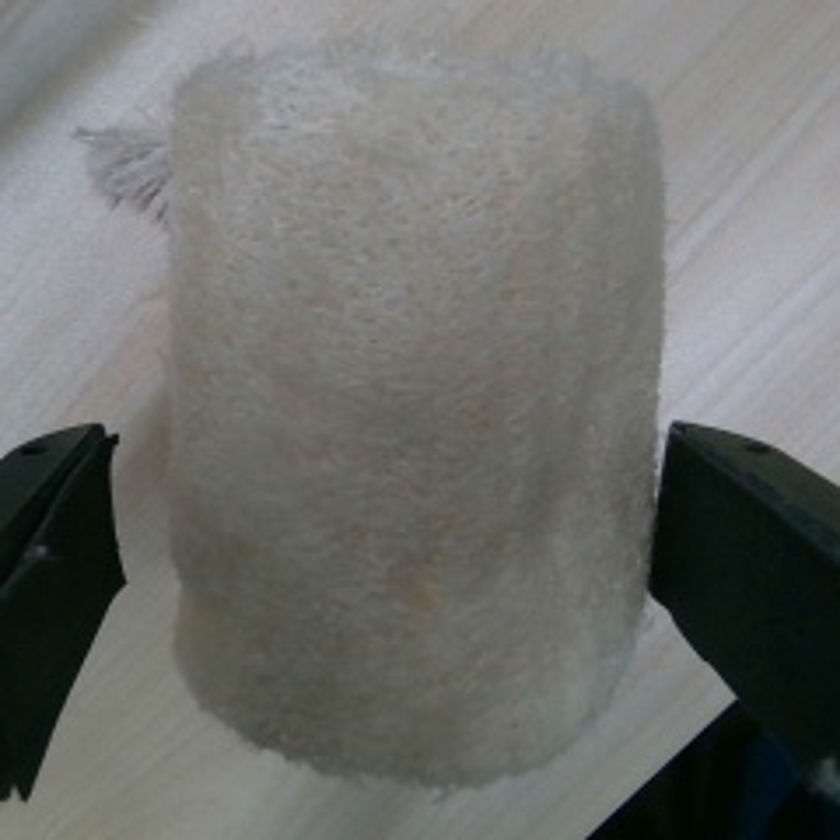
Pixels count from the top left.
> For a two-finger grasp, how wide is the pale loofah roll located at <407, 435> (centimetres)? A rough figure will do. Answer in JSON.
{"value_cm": 5}
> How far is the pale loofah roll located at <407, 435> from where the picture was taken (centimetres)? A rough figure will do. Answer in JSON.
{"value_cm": 7}
